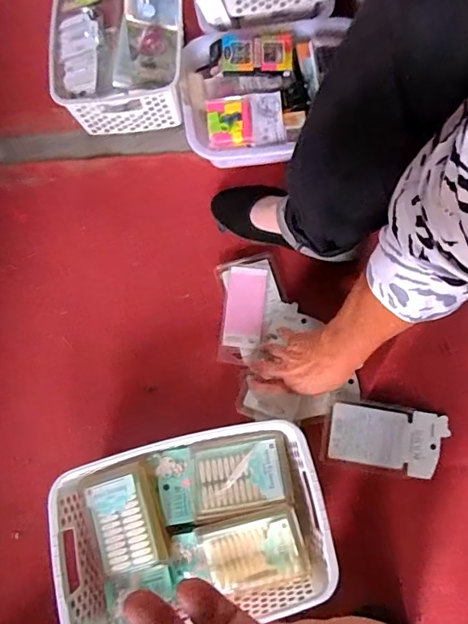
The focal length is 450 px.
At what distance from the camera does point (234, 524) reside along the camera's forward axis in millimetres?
519

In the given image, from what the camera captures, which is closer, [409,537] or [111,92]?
[409,537]

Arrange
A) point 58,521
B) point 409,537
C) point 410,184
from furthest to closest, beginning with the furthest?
point 409,537 → point 58,521 → point 410,184

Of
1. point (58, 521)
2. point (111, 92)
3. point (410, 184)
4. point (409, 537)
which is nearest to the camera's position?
point (410, 184)

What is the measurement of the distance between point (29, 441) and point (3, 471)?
49 mm

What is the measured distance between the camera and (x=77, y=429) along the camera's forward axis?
624 millimetres

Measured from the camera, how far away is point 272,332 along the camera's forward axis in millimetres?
630

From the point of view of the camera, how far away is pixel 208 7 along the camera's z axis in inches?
26.66

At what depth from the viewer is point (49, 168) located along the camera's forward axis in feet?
2.394

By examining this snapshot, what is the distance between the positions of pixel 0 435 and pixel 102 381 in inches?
6.03

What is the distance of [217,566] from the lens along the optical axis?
0.527 m

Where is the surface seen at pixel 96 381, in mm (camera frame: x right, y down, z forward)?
(-195, 98, 640)

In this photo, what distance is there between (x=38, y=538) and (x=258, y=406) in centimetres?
33.1

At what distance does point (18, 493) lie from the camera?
59.8 centimetres

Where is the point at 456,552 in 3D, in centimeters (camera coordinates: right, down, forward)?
(27.9, 30.2, 55.6)

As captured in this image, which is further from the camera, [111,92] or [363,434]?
[111,92]

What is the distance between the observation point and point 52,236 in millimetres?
710

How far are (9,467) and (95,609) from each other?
0.215 meters

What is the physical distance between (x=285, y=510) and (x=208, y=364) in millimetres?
221

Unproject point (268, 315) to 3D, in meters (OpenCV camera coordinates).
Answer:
(0.050, 0.005, 0.639)

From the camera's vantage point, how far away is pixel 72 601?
49.0cm

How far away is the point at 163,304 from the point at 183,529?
0.997 ft

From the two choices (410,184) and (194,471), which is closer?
(410,184)
